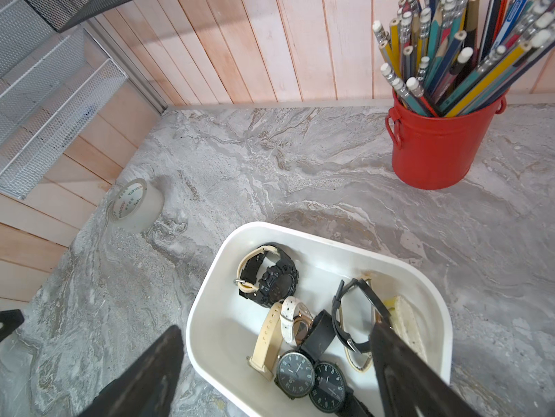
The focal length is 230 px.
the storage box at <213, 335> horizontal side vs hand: left
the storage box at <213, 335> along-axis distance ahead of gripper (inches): 5.1
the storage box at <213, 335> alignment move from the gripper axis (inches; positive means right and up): (-3.3, -7.0)
